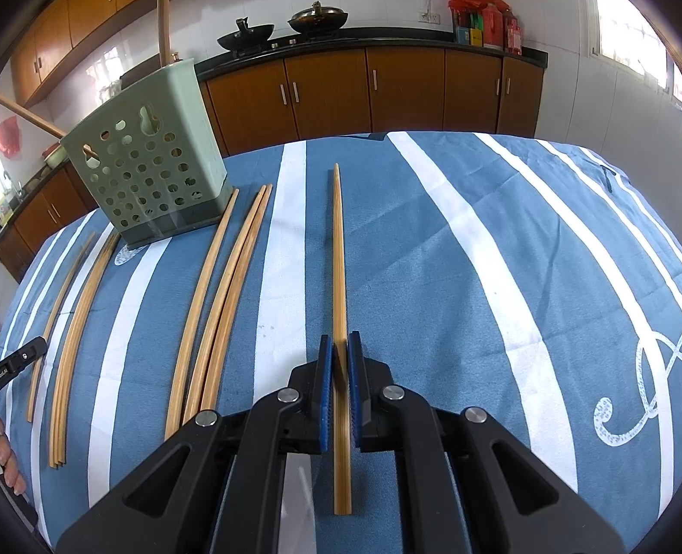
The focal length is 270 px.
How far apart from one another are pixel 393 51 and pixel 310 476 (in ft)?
4.64

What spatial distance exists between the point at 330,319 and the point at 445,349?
62 mm

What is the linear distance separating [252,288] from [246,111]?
1.24 meters

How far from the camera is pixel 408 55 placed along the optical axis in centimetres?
90.9

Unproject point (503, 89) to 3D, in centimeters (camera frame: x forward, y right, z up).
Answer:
(101.9, 92.2, 106.3)

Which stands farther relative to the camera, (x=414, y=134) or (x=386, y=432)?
(x=414, y=134)

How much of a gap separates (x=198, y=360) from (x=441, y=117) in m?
1.52

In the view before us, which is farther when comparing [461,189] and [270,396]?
[461,189]

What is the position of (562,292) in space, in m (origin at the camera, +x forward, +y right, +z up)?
(0.130, 0.146, -0.010)

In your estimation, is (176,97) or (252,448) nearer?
(252,448)

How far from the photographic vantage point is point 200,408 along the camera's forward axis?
10.8cm

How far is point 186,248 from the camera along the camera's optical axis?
0.20m

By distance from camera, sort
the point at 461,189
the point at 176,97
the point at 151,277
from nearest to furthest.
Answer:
the point at 176,97 < the point at 151,277 < the point at 461,189

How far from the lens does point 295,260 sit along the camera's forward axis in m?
0.17

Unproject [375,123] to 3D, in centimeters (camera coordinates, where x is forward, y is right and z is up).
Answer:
(118.9, 17.7, 78.1)

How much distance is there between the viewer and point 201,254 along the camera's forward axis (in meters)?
0.19

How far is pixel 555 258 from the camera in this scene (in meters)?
0.15

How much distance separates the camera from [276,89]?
0.98m

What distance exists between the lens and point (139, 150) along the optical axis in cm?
14.3

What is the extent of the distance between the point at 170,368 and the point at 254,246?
102 millimetres

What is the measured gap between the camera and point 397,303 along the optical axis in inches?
5.60

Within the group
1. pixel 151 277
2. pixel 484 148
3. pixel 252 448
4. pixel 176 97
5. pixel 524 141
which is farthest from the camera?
pixel 524 141

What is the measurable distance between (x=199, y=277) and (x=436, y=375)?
0.16 m
